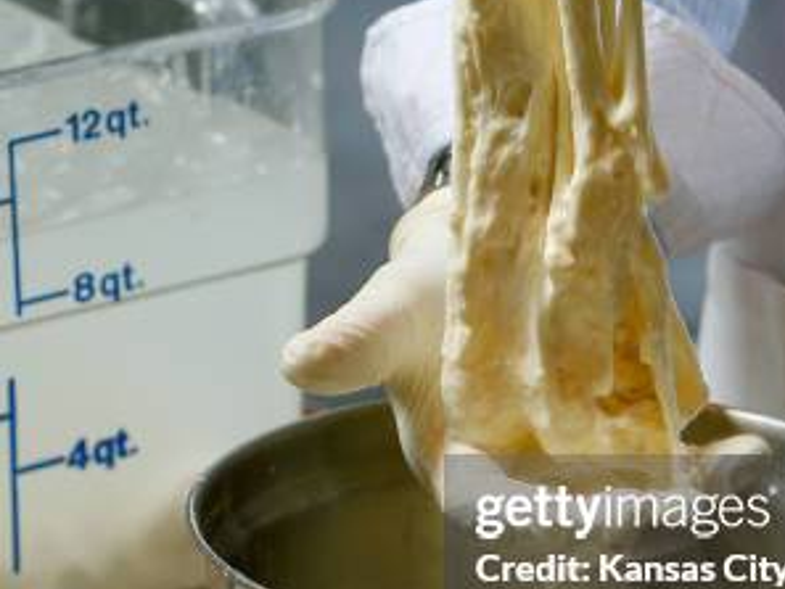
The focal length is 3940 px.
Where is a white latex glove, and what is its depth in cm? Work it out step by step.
Location: (392, 336)
Endpoints: (408, 463), (426, 196)
Span in the image = √((426 - 408)² + (463 - 196)²) = 268 px
True span ≈ 9.6 cm
Depth = focal length × true span / span in the image = 3940 × 9.6 / 268 = 141.1 cm
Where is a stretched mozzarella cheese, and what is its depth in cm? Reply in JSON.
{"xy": [551, 114], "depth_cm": 139.3}
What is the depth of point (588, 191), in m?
1.363
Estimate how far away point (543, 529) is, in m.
1.383
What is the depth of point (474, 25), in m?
1.379
